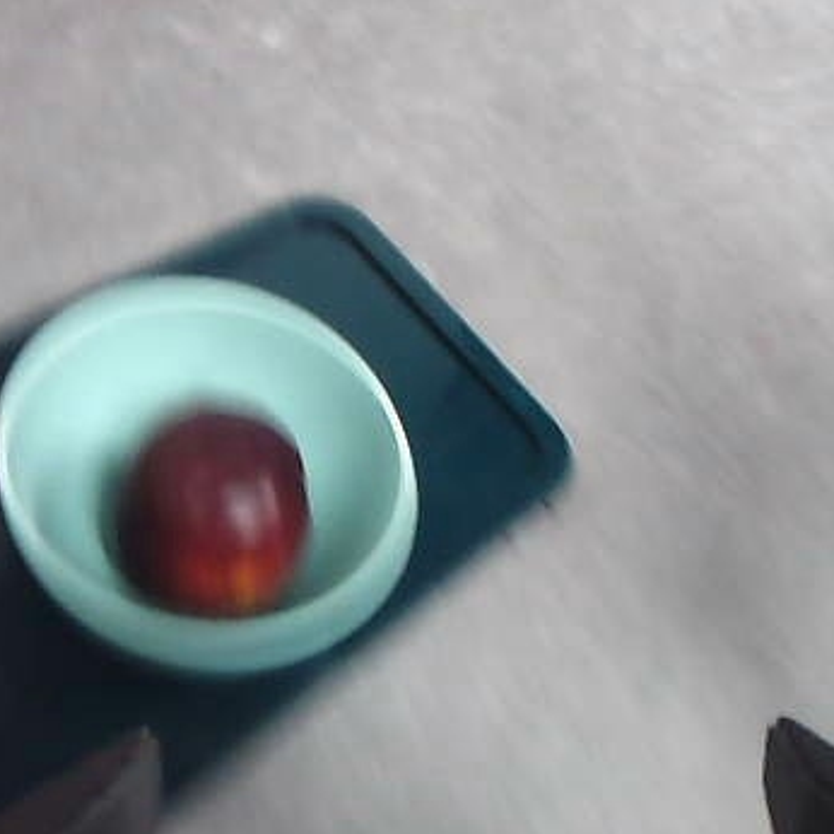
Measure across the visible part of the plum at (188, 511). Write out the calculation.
Actual size ≈ 5.4 cm
Edges: (125, 507), (307, 521)
Size in the image = √((307 − 125)² + (521 − 507)²) = 183 px
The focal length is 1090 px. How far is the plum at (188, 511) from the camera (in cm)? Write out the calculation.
Distance = focal length × actual size ÷ size in the image = 1090 × 5.4 ÷ 183 = 32.2 cm
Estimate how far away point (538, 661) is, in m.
0.397
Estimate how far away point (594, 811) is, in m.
0.376
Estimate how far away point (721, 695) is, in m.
0.416
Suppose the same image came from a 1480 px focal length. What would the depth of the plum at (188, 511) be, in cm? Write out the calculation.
Distance = focal length × actual size ÷ size in the image = 1480 × 5.4 ÷ 183 = 43.7 cm
